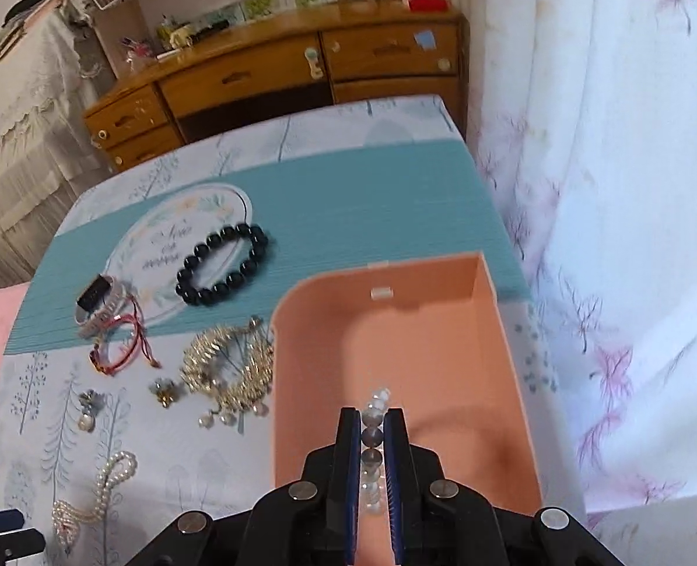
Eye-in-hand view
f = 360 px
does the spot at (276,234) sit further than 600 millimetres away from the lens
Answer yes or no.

no

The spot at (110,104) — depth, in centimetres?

~87.0 centimetres

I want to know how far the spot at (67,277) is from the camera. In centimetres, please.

~39.0 centimetres

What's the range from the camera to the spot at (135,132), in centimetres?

~96.5 centimetres

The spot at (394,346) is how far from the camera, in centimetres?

~23.7 centimetres

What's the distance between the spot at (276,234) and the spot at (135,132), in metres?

~1.022 metres

